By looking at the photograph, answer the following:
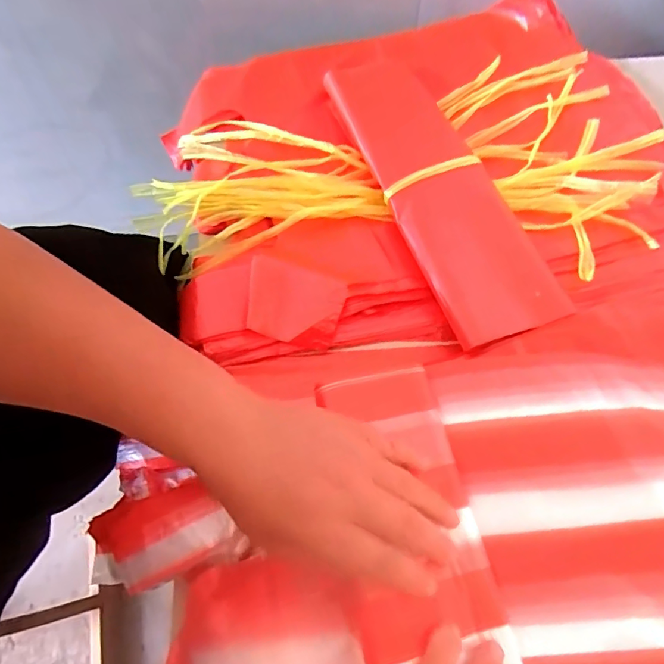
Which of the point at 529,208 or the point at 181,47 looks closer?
the point at 529,208

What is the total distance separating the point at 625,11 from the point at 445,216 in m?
0.509

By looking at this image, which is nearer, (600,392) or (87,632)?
(600,392)

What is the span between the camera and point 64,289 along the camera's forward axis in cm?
31.4

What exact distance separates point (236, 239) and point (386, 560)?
31.3 centimetres

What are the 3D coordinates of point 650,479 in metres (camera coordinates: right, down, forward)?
(0.218, 0.100, 0.332)

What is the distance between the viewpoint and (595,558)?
317mm

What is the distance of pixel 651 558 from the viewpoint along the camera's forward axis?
31.1 cm

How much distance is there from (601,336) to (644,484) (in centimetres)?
12.2

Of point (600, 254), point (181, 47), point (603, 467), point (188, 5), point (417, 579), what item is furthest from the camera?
point (181, 47)

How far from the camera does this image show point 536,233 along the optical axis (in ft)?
1.536

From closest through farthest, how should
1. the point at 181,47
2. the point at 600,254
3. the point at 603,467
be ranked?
the point at 603,467
the point at 600,254
the point at 181,47

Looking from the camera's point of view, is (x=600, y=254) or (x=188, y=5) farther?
(x=188, y=5)

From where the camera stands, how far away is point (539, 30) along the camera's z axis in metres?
0.566

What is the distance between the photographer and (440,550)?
12.00 inches

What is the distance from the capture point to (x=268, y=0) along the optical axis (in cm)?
77.2

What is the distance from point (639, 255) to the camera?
451 millimetres

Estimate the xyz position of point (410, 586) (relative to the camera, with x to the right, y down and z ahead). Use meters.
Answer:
(0.046, 0.150, 0.286)

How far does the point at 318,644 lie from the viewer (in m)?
0.313

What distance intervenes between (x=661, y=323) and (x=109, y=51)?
87.4cm

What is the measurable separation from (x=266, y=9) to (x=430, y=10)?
31.4 centimetres

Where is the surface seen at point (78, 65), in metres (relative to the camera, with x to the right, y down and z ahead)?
(-0.432, -0.453, 0.784)

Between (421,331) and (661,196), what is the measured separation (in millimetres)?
267
